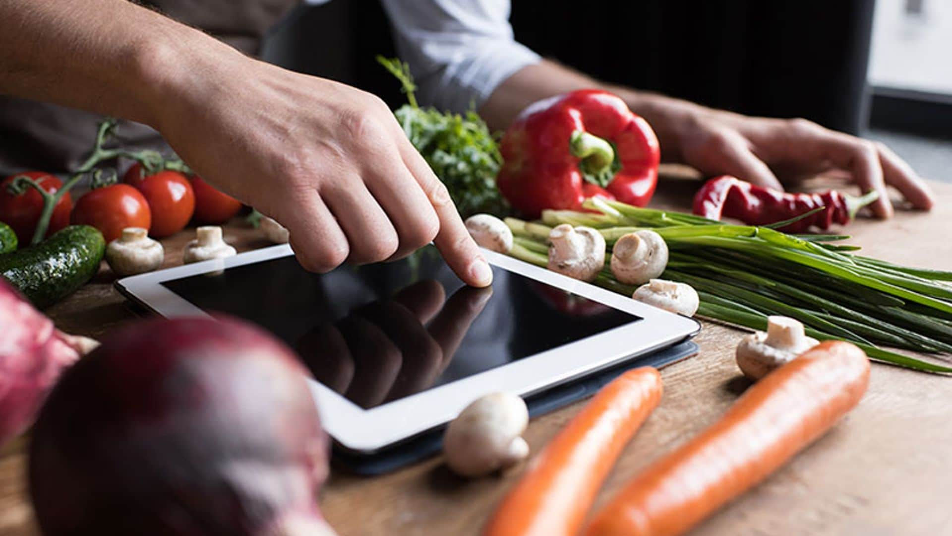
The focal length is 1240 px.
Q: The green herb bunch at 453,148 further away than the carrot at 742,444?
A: yes
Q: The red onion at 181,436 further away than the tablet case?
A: no
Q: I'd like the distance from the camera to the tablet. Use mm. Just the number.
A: 558
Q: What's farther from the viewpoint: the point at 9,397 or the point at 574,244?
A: point at 574,244
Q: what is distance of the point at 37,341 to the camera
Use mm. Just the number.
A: 441
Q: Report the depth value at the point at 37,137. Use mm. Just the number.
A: 918
